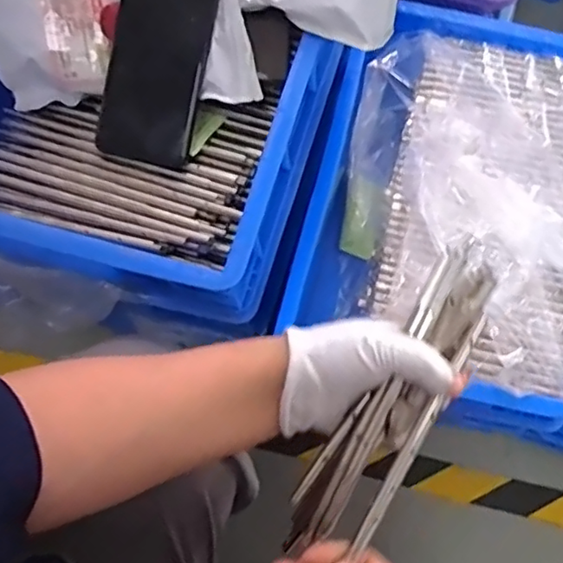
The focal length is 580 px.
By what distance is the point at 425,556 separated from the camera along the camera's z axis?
749mm

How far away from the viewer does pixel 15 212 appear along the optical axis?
0.49 metres

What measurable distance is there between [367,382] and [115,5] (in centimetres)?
37.0

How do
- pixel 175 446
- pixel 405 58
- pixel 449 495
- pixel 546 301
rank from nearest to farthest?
pixel 175 446 → pixel 546 301 → pixel 405 58 → pixel 449 495

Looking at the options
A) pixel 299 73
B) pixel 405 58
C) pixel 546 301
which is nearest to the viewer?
pixel 299 73

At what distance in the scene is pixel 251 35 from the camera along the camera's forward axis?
1.599ft

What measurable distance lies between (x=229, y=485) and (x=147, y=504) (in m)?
0.07

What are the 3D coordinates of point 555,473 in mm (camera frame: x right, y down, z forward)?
(368, 257, 757)

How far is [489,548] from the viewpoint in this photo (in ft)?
2.45

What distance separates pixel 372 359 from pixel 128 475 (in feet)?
0.50

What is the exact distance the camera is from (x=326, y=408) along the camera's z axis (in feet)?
1.16

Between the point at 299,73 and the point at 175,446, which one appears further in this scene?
the point at 299,73

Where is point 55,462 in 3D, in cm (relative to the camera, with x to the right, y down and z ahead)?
(-11.7, 9.4, 32.6)

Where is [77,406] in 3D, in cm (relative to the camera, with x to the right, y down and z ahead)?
(-10.9, 6.7, 33.3)

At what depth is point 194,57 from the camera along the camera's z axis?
1.622ft

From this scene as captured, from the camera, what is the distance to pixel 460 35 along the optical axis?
2.021ft

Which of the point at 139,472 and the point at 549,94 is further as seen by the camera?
the point at 549,94

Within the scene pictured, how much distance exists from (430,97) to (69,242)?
0.39 meters

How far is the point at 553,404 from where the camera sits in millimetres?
486

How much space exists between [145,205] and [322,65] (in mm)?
244

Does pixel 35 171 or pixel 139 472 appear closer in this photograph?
pixel 139 472

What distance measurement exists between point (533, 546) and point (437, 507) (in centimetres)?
13.1

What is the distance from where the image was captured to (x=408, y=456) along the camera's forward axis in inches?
13.42
